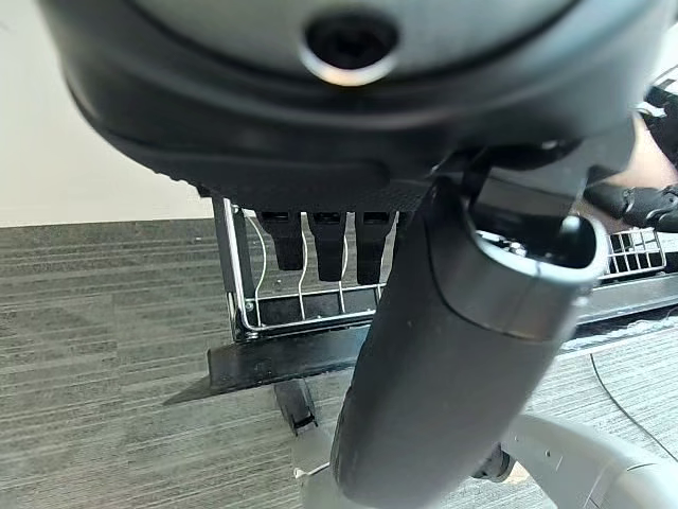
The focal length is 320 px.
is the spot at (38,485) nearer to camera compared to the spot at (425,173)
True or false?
false
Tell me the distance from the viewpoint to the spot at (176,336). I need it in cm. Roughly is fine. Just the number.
67
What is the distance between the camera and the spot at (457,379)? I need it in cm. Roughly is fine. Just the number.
7
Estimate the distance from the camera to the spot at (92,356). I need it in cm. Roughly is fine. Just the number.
62
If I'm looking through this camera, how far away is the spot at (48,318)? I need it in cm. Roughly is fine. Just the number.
61
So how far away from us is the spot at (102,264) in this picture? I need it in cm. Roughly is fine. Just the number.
65
